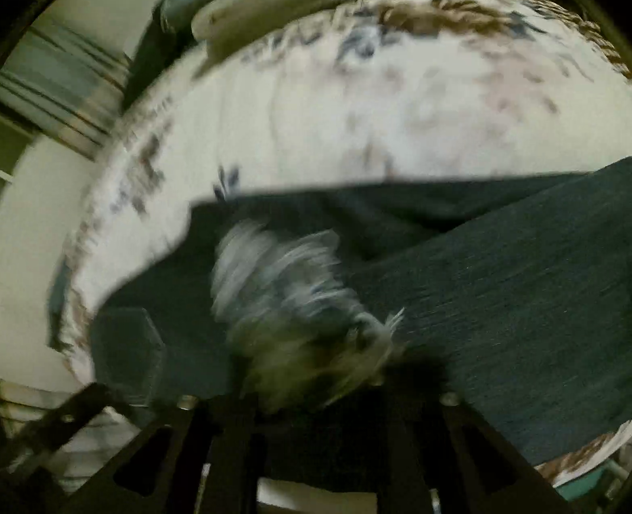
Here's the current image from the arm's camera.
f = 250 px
From where the camera stands, is point (422, 78) or point (295, 60) closer? Answer: point (422, 78)
What's the depth to point (203, 198)? No need to be exact. Answer: 0.22 m
Next: point (204, 354) or point (376, 330), which is closer to the camera? Answer: point (376, 330)
How far is point (203, 198) to point (204, 354)? No need to be exact. Answer: 0.14 m
I want to know how far point (255, 130) is from the camera. No need to be exact. Answer: 0.20 m
what is distance between point (422, 78) and point (255, 130)
No need to be exact. Answer: 0.15 m
At what distance from the camera does point (418, 103) appear? No need to be exact. Answer: 0.13 m
